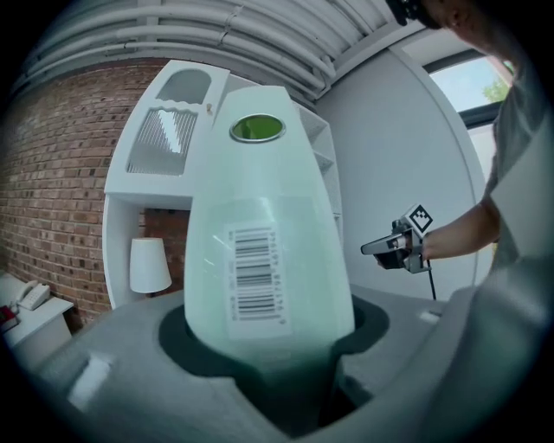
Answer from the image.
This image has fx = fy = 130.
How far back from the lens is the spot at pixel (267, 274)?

0.064 metres.

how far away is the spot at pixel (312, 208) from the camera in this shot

0.078 metres.

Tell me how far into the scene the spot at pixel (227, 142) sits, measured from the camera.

0.099 metres.

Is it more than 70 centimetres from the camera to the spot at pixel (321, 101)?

Yes.

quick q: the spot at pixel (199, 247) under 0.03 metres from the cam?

No.

